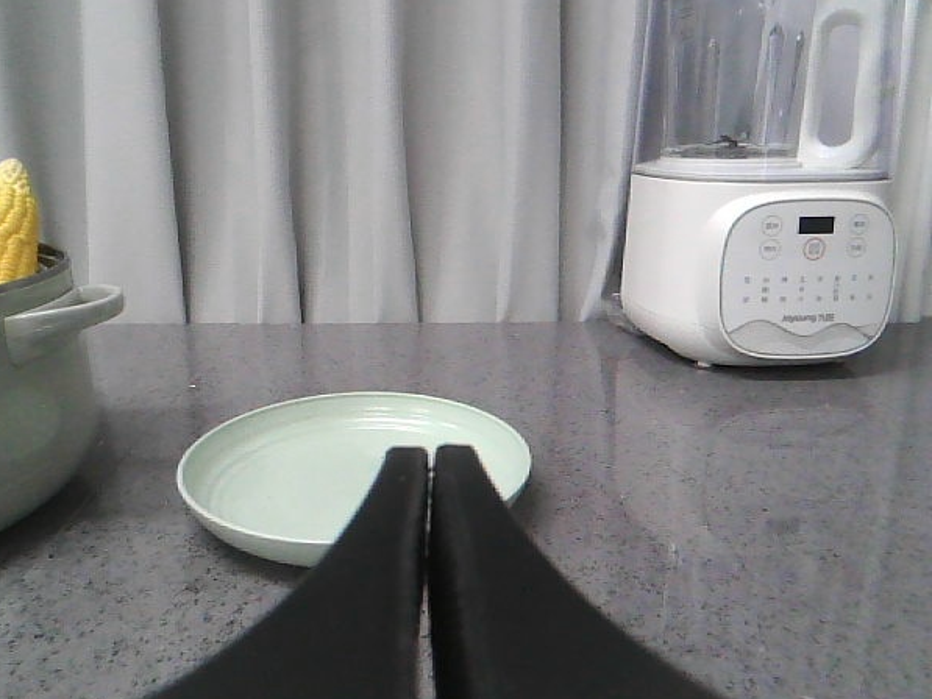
What lateral offset separates the white plate from the gripper's fingertips? Roughly is fine.
Roughly 9 centimeters left for the white plate.
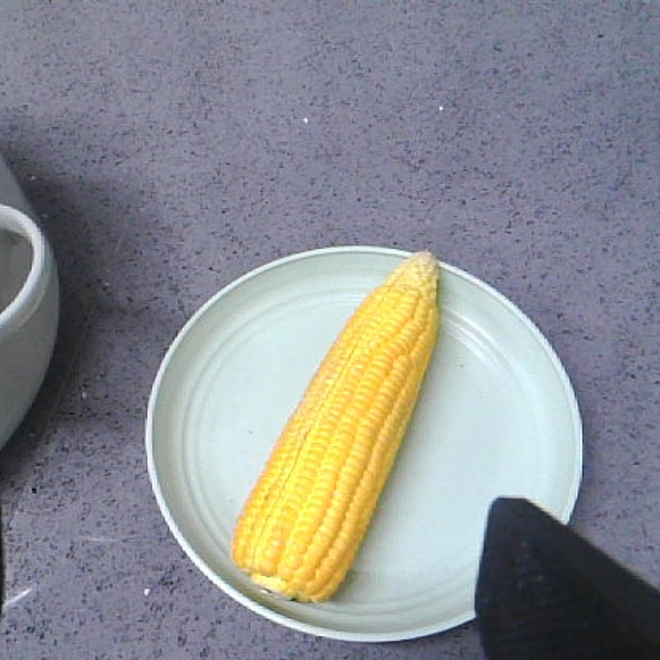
What lateral offset separates the bright yellow husked corn cob at [313, 500] from the gripper's fingertips? Roughly is fine.
Roughly 3 centimeters right for the bright yellow husked corn cob at [313, 500].
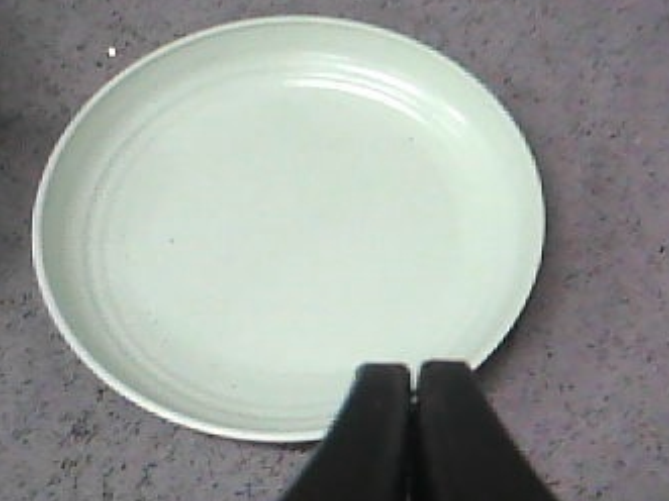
What lateral offset separates the white plate from the gripper's fingertips? Roughly is fine.
Roughly 5 centimeters left for the white plate.
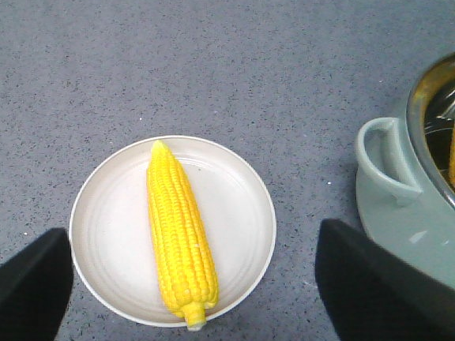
What lateral offset separates the white plate from the gripper's fingertips? Roughly is fine.
Roughly 7 centimeters left for the white plate.
